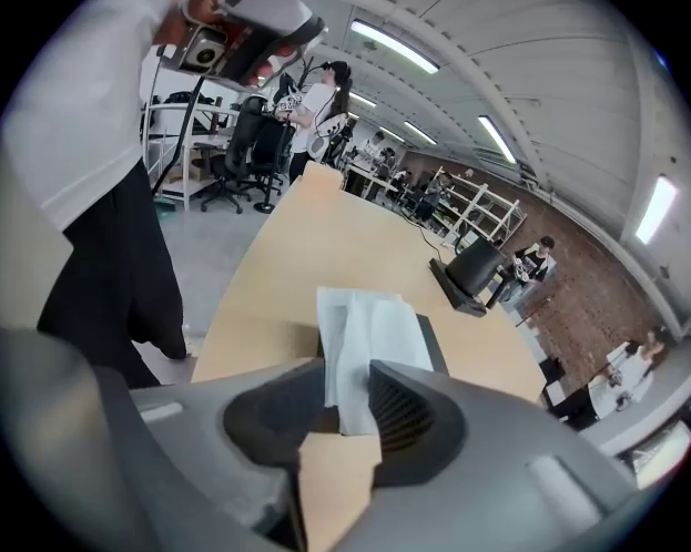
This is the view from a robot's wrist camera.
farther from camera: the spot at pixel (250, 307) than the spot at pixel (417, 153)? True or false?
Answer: False.
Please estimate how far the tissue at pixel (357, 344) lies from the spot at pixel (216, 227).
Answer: 1.78 m.
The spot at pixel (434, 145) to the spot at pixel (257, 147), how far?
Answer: 5.95 m.
